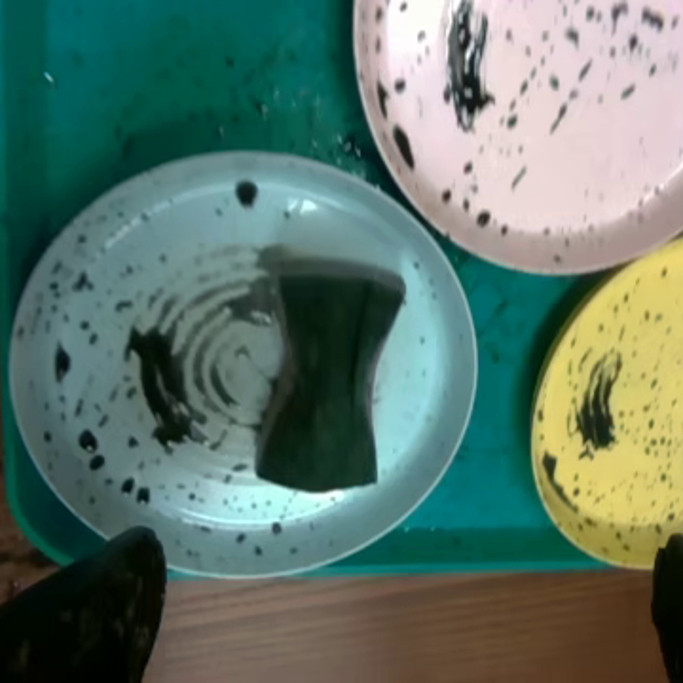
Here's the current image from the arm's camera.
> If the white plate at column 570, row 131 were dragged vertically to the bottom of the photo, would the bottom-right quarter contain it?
yes
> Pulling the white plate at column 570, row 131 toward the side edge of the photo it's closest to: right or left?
right
